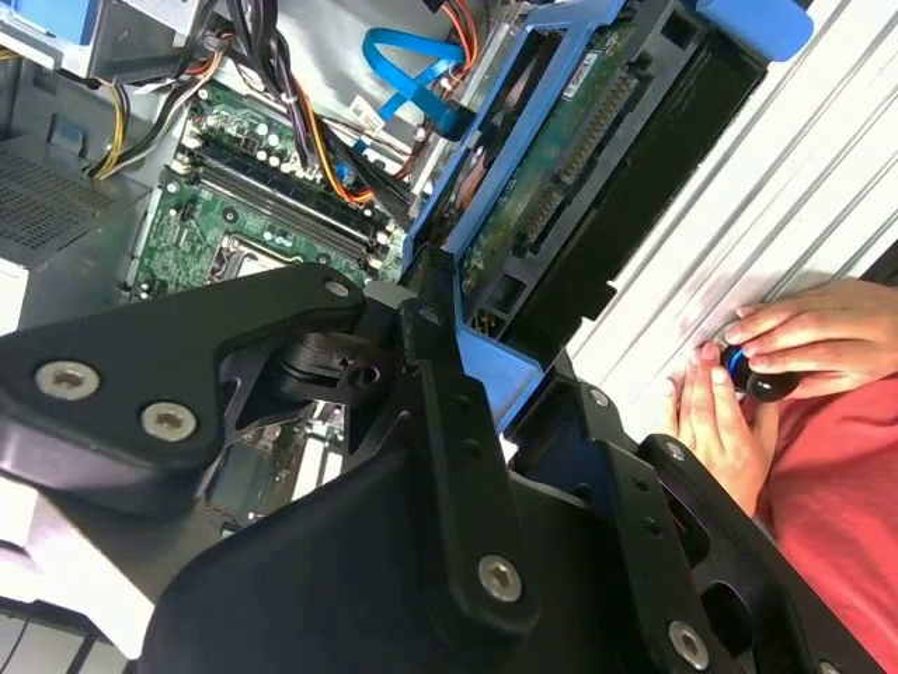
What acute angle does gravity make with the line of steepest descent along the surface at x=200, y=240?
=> About 88 deg
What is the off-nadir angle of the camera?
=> About 30 deg
